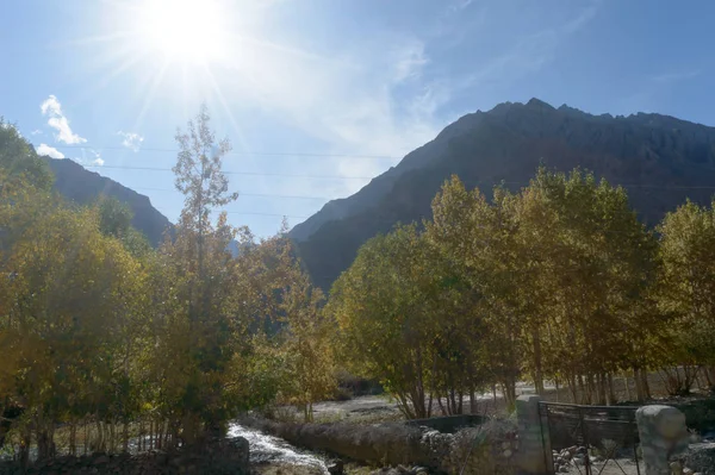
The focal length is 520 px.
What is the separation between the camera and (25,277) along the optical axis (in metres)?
12.2

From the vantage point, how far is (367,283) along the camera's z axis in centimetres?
2198

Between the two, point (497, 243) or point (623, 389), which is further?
point (623, 389)

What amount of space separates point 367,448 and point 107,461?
8.54 m

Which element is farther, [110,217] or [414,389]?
[110,217]

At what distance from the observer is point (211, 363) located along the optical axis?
13.8m

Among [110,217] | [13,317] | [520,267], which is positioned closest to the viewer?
[13,317]

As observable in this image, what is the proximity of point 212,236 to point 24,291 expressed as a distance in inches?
188

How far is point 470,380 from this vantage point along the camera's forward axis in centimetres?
2112

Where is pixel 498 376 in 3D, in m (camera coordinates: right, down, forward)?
(5.53, 5.46, 20.41)

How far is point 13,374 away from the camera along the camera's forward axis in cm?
1159

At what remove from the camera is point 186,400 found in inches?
528

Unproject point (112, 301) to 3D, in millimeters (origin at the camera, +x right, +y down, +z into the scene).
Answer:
(-6086, 1599, 12961)

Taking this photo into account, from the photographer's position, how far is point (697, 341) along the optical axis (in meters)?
22.7

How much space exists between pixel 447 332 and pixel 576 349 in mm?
4803

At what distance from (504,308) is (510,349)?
1.59m

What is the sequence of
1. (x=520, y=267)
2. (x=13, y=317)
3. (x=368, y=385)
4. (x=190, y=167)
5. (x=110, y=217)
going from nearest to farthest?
(x=13, y=317), (x=190, y=167), (x=520, y=267), (x=110, y=217), (x=368, y=385)

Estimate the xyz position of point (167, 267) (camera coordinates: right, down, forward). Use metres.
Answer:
(-5.26, 0.82, 14.44)

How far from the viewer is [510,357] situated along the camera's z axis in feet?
64.4

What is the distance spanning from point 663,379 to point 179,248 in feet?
85.0

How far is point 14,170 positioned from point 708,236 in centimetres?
3272

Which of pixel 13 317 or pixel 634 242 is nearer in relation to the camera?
pixel 13 317

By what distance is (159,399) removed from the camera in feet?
44.9
